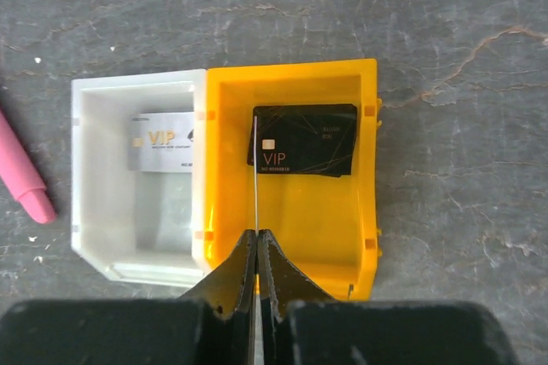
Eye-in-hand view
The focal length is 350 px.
In real life, the white bin at (137, 208) is about 18.0 cm long.
The distance between the camera and the white bin at (137, 208) comes out to 35.8 cm.
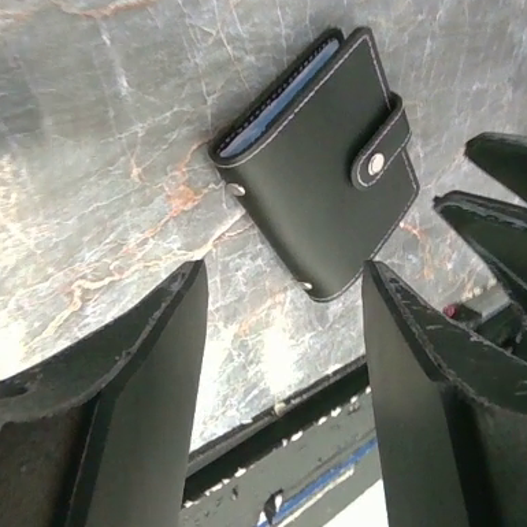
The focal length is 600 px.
The distance between the camera and the card holder at (308, 156) comes out to 22.5 cm.
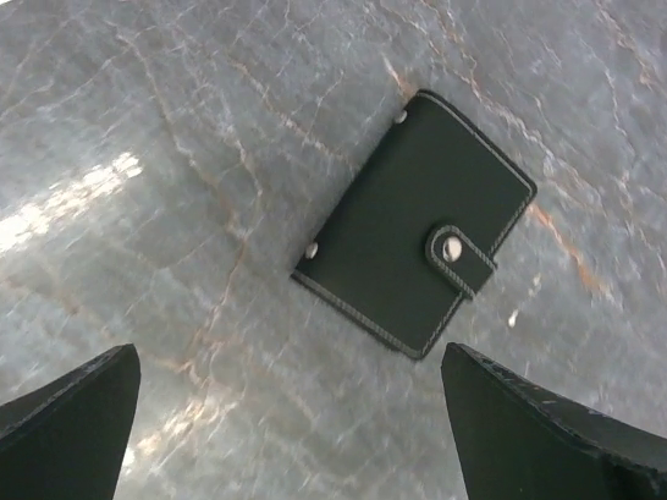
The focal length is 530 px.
The distance between the camera and the card holder comes out to 24.3 cm.
